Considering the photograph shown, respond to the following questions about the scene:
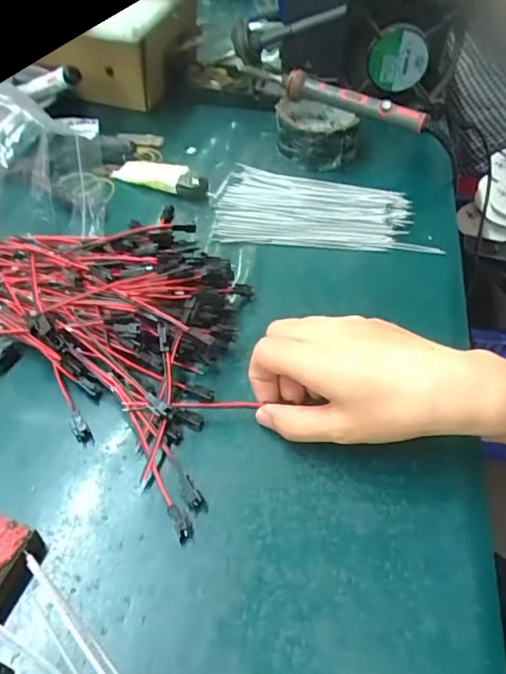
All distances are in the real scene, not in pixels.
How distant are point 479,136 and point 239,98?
0.73m

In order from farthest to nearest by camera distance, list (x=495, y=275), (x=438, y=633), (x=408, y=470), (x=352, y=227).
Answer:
(x=495, y=275)
(x=352, y=227)
(x=408, y=470)
(x=438, y=633)

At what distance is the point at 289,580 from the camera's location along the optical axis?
0.869 feet

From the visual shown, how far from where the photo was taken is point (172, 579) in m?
0.27

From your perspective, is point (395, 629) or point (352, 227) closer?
point (395, 629)

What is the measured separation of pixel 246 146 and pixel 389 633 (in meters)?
0.45

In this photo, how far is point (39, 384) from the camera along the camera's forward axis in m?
0.34

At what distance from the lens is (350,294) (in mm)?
407

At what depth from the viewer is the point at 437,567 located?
270 mm

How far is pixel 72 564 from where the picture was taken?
26.9 centimetres

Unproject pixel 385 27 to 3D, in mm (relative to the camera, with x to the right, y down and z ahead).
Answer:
(134, -312, 529)

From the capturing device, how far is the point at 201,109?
0.59 m

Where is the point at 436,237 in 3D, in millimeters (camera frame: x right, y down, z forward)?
(157, -85, 449)

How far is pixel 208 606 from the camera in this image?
258 mm

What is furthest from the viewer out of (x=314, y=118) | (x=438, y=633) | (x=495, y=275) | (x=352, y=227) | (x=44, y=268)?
(x=495, y=275)

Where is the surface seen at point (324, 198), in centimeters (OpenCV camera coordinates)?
(6.3, -12.3, 46.6)

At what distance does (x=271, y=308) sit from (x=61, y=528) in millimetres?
205

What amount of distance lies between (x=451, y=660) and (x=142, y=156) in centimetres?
48.1

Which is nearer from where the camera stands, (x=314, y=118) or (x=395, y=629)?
(x=395, y=629)

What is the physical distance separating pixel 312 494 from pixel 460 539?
8.1cm

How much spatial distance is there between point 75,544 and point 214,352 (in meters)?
0.15

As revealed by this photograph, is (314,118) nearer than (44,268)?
No

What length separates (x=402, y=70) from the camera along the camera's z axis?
1.839ft
